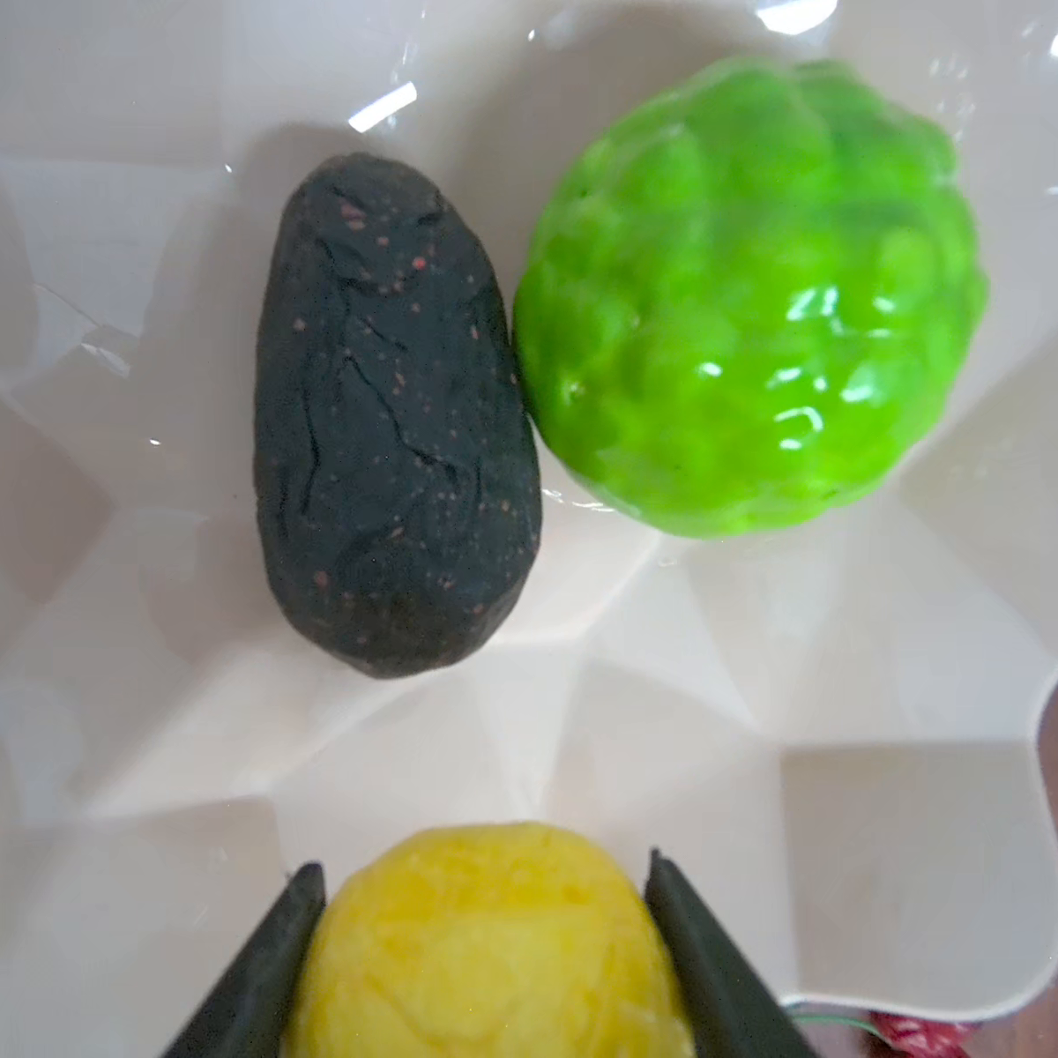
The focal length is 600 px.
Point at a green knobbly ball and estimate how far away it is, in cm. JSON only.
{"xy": [754, 292], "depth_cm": 8.4}
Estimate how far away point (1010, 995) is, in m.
0.114
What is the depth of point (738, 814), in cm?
13.9
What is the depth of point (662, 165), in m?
0.090
